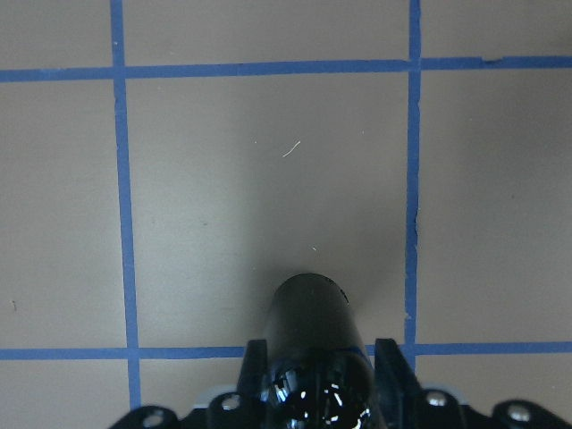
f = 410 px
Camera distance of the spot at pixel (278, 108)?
33.9 centimeters
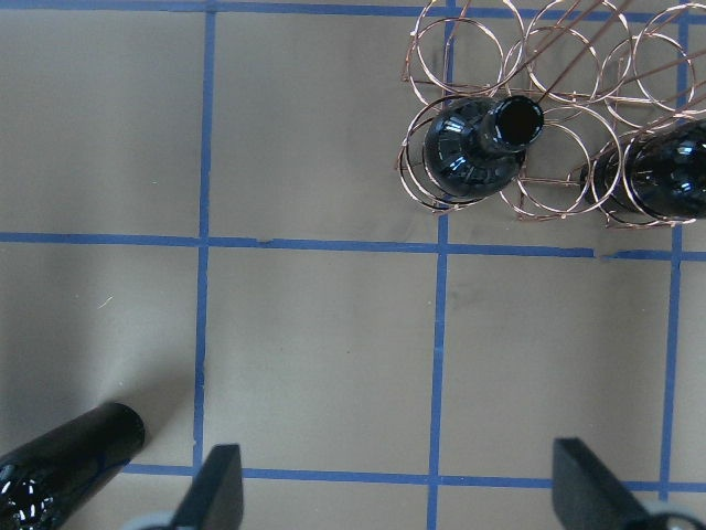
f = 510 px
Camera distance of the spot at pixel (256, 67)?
51.8 centimeters
